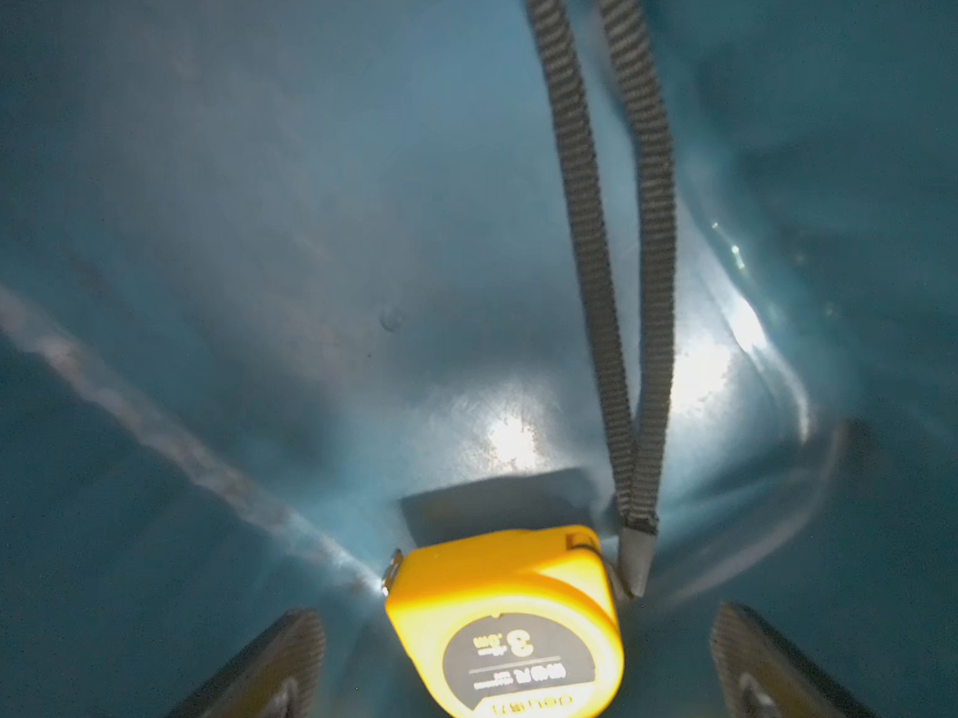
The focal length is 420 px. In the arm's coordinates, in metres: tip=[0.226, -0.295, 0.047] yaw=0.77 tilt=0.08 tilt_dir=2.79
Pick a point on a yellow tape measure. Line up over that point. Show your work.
Yellow tape measure: pixel (505, 634)
Going straight down, the gripper lands at: (488, 587)
Gap right in the picture ≈ 0.004 m
Gap up in the picture ≈ -0.011 m
Picture right, in the arm's axes = (cos(yaw), sin(yaw)) = (cos(0.77), sin(0.77)) = (0.718, 0.696)
Picture up, in the arm's axes = (-sin(yaw), cos(yaw)) = (-0.696, 0.718)
Move = gap right × picture right + gap up × picture up = 0.004 × (0.718, 0.696) + (-0.011) × (-0.696, 0.718) = (0.011, -0.005) m
Target = tip + move = (0.226, -0.295) + (0.011, -0.005) = (0.237, -0.300) m
Length of the move = √(0.011² + (-0.005)²) = 0.012 m
Already lined up (within 0.02 m)? 0.012 < 0.02, so yes
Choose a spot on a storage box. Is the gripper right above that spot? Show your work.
Storage box: pixel (253, 273)
Going straight down, the gripper lands at: (488, 587)
Gap right in the picture ≈ -0.057 m
Gap up in the picture ≈ 0.066 m
Picture right, in the arm's axes = (cos(yaw), sin(yaw)) = (cos(0.77), sin(0.77)) = (0.718, 0.696)
Picture up, in the arm's axes = (-sin(yaw), cos(yaw)) = (-0.696, 0.718)
Move = gap right × picture right + gap up × picture up = -0.057 × (0.718, 0.696) + 0.066 × (-0.696, 0.718) = (-0.087, 0.008) m
Target = tip + move = (0.226, -0.295) + (-0.087, 0.008) = (0.139, -0.287) m
Length of the move = √((-0.087)² + 0.008²) = 0.087 m
Lined up (within 0.02 m)? 0.087 ≥ 0.02, so no
